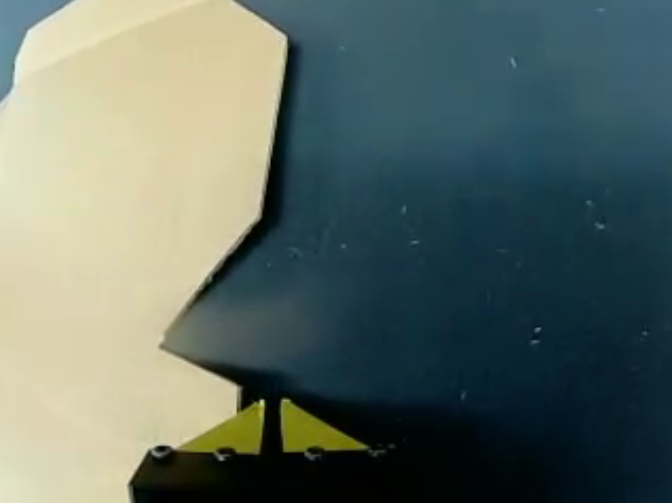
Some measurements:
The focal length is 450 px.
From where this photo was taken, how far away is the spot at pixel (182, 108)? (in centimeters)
15.1 cm
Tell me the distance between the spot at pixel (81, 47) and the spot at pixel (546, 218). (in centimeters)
23.8 cm
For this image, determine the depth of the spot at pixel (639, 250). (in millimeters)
87 mm
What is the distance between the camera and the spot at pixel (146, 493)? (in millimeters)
69 mm
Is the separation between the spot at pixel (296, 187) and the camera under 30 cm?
yep
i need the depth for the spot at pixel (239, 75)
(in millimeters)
143 mm
